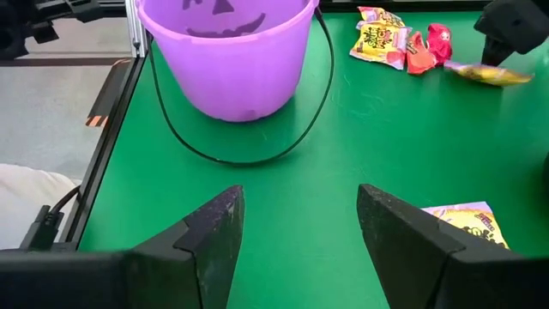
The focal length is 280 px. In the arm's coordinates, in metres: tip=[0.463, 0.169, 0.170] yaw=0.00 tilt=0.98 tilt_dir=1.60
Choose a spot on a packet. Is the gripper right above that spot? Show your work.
Packet: pixel (485, 75)
Going straight down, the gripper lands at: (294, 283)
Offset right in the image ≈ 0.257 m
Offset up in the image ≈ 0.241 m
Image right, in the arm's axes = (cos(yaw), sin(yaw)) = (cos(0.00), sin(0.00)) = (1.000, 0.000)
Image up, in the arm's axes = (-sin(yaw), cos(yaw)) = (0.000, 1.000)
Move = offset right × image right + offset up × image up = 0.257 × (1.000, 0.000) + 0.241 × (0.000, 1.000) = (0.257, 0.241) m
New position = tip + move = (0.463, 0.169) + (0.257, 0.241) = (0.720, 0.410) m
Distance to move = √(0.257² + 0.241²) = 0.352 m
Lined up (within 0.02 m)? 0.352 ≥ 0.02, so no
